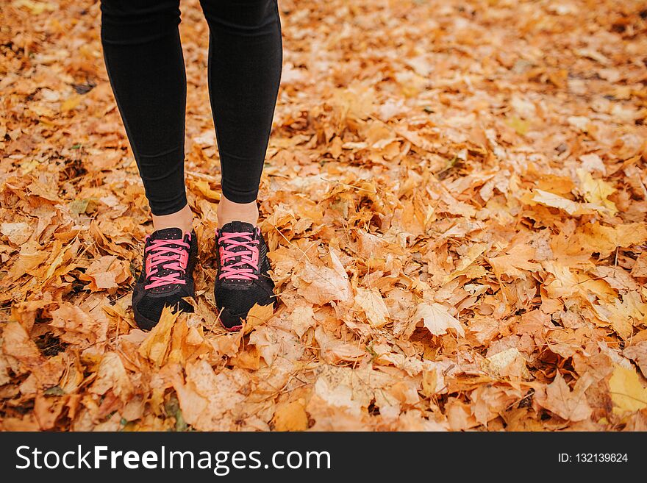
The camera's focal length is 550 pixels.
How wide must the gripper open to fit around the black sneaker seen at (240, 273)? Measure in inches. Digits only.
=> 3.3
